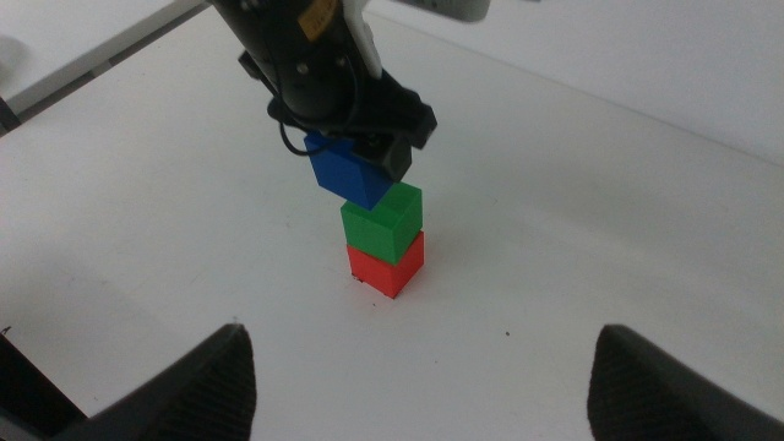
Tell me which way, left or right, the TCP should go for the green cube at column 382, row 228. left
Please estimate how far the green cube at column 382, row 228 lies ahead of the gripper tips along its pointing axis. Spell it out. three hundred fifteen millimetres
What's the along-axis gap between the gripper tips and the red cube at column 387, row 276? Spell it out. three hundred forty-five millimetres
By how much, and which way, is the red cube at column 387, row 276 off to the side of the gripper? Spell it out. left: twelve millimetres
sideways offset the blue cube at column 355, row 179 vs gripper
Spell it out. left: thirty-three millimetres
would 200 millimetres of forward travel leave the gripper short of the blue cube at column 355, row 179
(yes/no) yes
